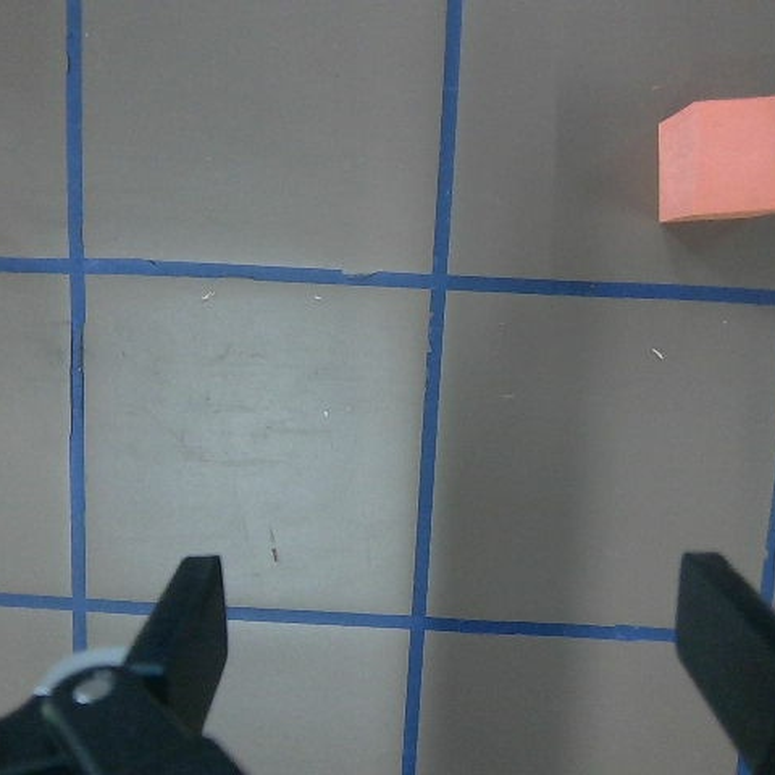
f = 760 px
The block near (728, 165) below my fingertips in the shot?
No.

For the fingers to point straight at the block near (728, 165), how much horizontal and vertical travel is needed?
16.9 cm to the right, 10.5 cm up.

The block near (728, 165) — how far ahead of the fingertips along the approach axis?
29.6 cm.

